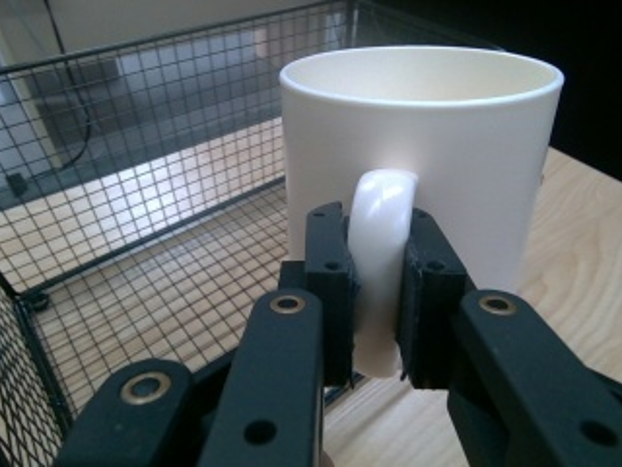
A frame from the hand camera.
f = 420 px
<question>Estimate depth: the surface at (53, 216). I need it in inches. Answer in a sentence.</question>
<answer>The surface at (53, 216) appears at a camera distance of 14.0in.</answer>
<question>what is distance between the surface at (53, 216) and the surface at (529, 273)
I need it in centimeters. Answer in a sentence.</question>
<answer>The distance separating the surface at (53, 216) and the surface at (529, 273) is roughly 40.3cm.</answer>
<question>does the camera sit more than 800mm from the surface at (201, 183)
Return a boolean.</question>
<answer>False</answer>
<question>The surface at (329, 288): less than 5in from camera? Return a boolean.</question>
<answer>True</answer>
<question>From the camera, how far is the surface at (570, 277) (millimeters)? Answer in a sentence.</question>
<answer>The range from the camera to the surface at (570, 277) is 349mm.</answer>
